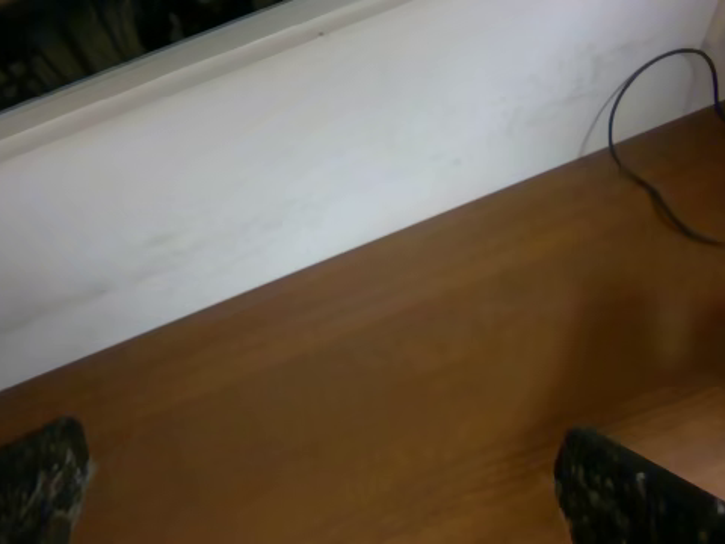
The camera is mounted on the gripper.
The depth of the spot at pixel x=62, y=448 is 8cm.
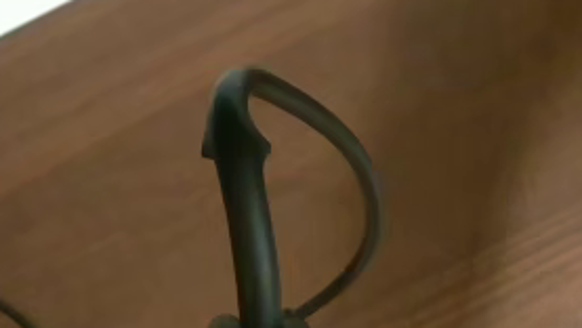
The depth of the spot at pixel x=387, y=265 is 54cm.
